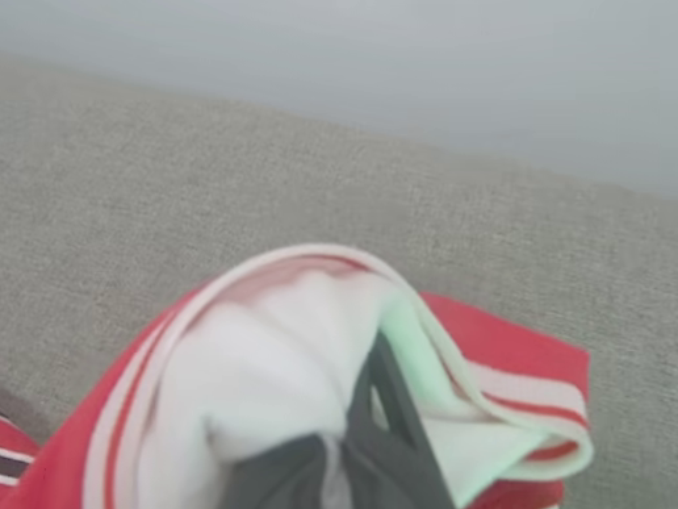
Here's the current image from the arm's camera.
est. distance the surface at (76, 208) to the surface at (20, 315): 1.9in.
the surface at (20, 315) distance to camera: 8.9in.
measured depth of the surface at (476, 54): 14.9in.
